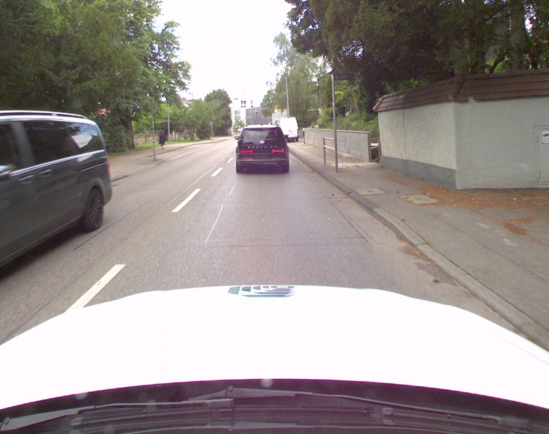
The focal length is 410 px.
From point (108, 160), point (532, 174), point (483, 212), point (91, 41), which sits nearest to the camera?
point (483, 212)

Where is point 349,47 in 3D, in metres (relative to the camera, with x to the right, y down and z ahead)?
(1.63, -3.58, 8.39)

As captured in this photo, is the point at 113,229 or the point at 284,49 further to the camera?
the point at 284,49

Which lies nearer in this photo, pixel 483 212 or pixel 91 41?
pixel 483 212

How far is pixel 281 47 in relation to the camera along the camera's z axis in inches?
2208

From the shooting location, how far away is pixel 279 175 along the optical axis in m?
12.7

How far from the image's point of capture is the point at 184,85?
131 ft

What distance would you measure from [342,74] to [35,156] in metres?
9.74

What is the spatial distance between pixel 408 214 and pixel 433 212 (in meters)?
0.41

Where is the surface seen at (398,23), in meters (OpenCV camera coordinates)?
(2.39, -3.63, 7.38)

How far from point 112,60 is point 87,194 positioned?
61.1 ft

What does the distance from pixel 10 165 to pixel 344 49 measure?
27.4 feet

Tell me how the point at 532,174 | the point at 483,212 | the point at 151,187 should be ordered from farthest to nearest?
the point at 151,187 > the point at 532,174 > the point at 483,212

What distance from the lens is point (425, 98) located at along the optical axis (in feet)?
30.5

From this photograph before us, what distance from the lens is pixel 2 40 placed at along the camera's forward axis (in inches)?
395

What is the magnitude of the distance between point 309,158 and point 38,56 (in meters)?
13.7

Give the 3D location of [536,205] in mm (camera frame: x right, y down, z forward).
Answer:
(3923, -204, 6427)

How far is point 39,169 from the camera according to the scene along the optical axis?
4.78 meters

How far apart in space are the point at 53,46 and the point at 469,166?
21024mm

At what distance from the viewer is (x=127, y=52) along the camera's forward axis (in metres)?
21.4

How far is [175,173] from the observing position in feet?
47.1

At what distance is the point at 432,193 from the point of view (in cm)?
796

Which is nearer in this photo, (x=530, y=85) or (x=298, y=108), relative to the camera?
(x=530, y=85)
